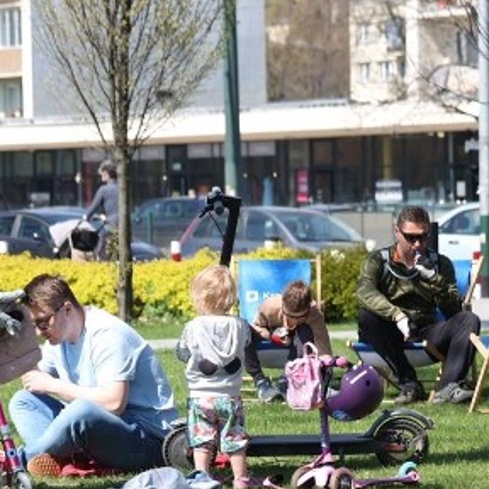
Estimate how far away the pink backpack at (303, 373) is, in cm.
1041.4
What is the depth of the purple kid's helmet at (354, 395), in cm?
1101.6
